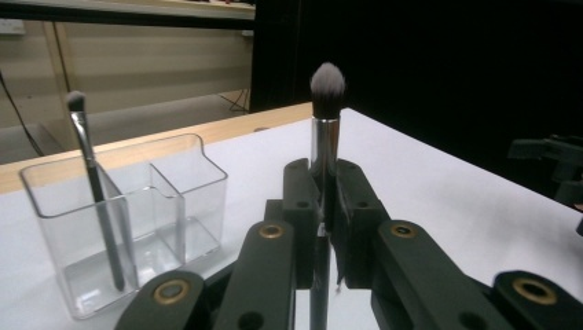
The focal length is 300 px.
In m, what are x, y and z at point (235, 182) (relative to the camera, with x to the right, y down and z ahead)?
(-0.075, 0.023, 0.395)

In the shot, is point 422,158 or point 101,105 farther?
point 101,105

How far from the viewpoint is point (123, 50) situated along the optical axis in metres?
1.345

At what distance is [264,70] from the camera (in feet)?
4.894

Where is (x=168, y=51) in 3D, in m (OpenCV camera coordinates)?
(-0.628, -0.576, 1.506)

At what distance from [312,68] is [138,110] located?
1.158 meters

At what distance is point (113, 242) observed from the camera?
0.202 m

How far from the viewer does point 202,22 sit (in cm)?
113.9

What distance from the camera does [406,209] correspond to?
41.3 centimetres

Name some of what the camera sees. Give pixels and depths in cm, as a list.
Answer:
- makeup brush [325, 147]: 8.9 cm

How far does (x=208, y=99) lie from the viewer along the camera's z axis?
7.352ft

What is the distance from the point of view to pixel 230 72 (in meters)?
1.867

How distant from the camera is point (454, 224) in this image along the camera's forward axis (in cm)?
40.2

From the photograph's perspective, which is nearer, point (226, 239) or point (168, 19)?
point (226, 239)

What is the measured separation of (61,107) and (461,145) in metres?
1.589

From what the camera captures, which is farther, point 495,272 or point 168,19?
point 168,19

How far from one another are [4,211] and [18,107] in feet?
3.909

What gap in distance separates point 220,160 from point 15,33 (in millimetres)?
1149
